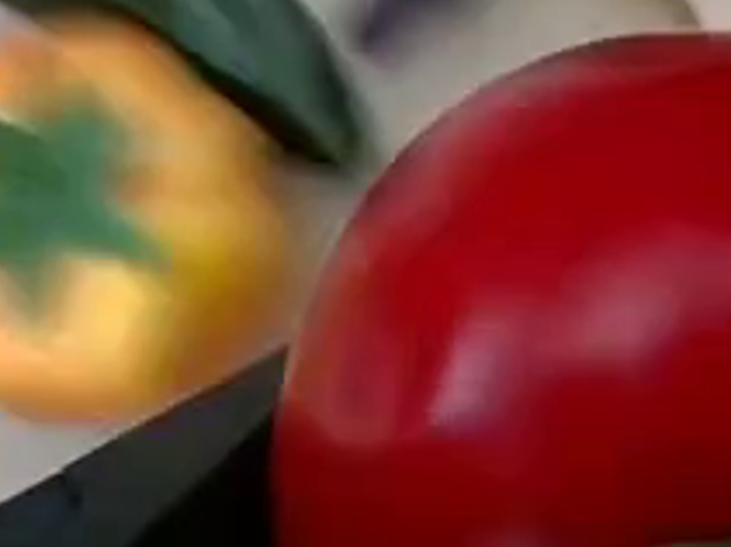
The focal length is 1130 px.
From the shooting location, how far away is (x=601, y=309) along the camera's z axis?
2.70 inches

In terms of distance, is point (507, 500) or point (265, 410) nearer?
point (507, 500)

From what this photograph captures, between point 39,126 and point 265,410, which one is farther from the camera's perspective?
point 39,126

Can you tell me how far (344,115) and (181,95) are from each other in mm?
46

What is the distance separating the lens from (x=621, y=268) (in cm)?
6.9

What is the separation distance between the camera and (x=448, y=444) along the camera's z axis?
0.072 meters

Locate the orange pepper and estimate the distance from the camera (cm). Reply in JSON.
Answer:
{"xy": [60, 212], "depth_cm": 22.3}

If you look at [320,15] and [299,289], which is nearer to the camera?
[299,289]

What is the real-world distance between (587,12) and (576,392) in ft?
0.808

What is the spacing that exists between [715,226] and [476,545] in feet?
0.082

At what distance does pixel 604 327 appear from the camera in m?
0.068

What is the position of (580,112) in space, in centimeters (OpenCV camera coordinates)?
(1.5, -1.1, 7.6)

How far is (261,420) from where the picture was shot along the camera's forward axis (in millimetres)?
88

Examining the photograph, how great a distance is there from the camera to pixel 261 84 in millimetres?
261

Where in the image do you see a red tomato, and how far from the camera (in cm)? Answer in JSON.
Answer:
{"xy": [708, 413], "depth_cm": 6.7}

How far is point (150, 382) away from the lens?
0.232 m

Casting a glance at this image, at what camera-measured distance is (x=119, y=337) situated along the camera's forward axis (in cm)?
22.5

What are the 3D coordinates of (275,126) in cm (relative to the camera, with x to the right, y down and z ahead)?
(-2.0, -3.4, 26.5)

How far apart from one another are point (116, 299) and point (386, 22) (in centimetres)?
10.3
